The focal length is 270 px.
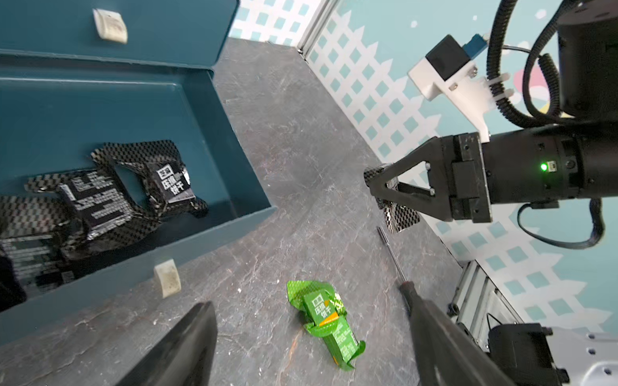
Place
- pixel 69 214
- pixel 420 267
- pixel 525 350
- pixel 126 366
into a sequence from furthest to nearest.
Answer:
1. pixel 420 267
2. pixel 525 350
3. pixel 126 366
4. pixel 69 214

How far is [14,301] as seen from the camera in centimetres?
15.1

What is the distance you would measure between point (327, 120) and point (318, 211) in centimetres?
26.6

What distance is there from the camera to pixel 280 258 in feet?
1.24

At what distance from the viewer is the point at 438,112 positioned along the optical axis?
2.030 feet

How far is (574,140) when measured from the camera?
0.19 m

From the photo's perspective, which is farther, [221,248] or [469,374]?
[221,248]

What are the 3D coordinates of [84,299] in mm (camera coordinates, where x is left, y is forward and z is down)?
(145, 177, 64)

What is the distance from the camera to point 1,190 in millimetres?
186

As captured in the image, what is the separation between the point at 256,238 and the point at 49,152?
0.23m

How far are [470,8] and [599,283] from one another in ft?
1.86

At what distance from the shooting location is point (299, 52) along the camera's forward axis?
2.616 ft

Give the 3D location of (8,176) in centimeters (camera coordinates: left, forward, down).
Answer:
(21.8, 19.1, -1.2)

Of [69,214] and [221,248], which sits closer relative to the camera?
[69,214]

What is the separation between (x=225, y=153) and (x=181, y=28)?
4.59 inches

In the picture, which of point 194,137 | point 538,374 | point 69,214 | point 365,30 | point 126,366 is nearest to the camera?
point 69,214

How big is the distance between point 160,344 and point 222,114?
9.38 inches

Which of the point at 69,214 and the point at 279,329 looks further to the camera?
the point at 279,329

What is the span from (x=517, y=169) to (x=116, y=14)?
319mm

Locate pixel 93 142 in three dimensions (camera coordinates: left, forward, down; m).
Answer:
(0.193, 0.233, -0.043)

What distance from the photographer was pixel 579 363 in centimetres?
31.2

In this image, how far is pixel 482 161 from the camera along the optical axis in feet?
0.64

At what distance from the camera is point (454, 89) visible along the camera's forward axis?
22.8cm
